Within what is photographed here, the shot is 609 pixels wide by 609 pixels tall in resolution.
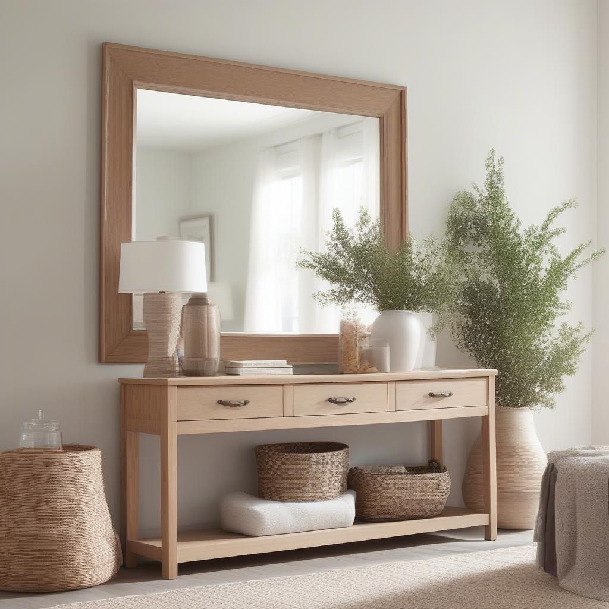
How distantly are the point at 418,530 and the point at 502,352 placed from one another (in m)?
0.92

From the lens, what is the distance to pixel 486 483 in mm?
3527

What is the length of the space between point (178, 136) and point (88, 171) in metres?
0.37

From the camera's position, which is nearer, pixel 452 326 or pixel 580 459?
pixel 580 459

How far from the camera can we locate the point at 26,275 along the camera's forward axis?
9.87ft

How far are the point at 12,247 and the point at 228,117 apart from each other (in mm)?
986

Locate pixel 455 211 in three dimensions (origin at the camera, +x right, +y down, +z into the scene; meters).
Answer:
(0.67, -0.42, 3.93)

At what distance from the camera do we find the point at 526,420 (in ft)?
12.4

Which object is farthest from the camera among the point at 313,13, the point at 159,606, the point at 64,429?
the point at 313,13

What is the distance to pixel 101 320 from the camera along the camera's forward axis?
311 centimetres

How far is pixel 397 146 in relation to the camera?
3.81 metres

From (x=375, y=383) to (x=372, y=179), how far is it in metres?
0.97

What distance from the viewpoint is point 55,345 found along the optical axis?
3.05 metres

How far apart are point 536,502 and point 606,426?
3.12 feet

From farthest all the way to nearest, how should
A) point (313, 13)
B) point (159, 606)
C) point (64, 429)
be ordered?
point (313, 13) > point (64, 429) > point (159, 606)

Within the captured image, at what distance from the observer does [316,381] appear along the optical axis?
10.2ft

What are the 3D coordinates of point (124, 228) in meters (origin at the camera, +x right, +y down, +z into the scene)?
(-0.65, -0.28, 3.16)

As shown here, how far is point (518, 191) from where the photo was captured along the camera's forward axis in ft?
13.9

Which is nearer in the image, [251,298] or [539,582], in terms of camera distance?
[539,582]

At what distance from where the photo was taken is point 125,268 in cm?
300

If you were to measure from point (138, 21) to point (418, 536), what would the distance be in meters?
2.29

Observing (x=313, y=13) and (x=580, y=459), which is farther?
(x=313, y=13)

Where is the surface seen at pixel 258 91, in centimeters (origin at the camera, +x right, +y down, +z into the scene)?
(-18, -84, 348)
